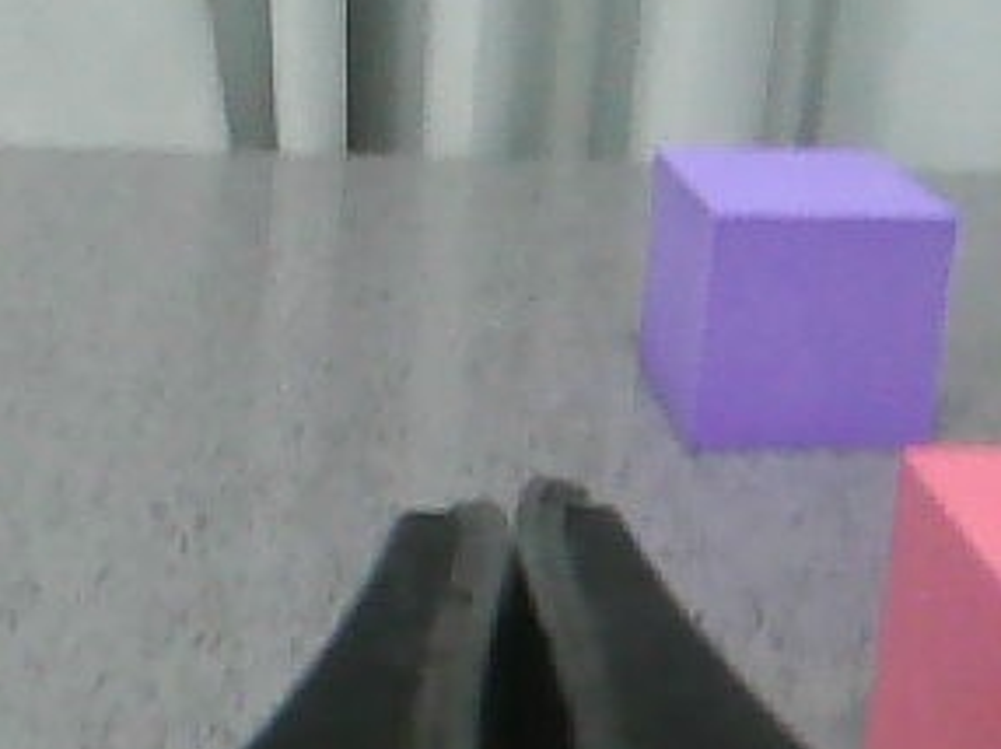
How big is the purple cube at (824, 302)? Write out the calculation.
Physical size ≈ 7.8 cm
Edge pixels: (646, 296), (943, 306)
Apparent size = √((943 - 646)² + (306 - 296)²) = 297 px
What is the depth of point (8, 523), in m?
0.363
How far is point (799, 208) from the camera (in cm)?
40.7
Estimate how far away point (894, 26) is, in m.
0.699
